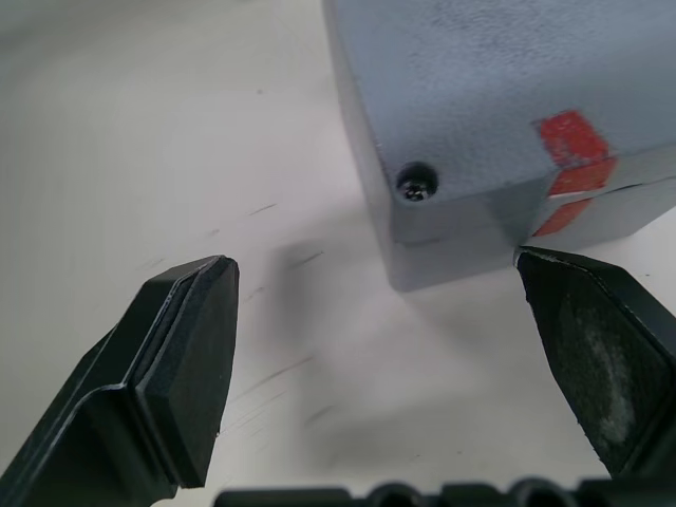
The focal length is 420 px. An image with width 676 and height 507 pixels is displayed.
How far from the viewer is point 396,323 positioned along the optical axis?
11.5 cm

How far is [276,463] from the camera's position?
106mm

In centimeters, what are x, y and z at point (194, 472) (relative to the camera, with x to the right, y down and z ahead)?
(-2.3, 3.6, 6.7)

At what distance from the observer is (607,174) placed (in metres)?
0.07

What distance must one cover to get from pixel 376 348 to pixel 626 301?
63mm

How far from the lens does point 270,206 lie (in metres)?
0.14

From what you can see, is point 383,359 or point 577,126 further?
point 383,359

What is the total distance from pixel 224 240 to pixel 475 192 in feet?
0.29

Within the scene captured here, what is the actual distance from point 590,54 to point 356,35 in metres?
0.04

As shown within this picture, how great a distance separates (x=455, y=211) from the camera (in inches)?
2.74

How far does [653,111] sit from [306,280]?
90mm

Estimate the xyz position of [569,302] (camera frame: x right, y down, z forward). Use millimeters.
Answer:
(44, 10, 78)

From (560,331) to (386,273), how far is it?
5.0cm

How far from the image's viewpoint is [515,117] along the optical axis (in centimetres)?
7.2

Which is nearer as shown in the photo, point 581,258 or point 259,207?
point 581,258

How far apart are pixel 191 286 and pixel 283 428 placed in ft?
0.18

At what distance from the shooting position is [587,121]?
0.07m

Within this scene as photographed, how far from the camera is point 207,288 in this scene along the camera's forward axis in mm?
77

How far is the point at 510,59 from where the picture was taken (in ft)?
0.24

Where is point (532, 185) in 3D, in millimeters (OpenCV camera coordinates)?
(34, -11, 70)
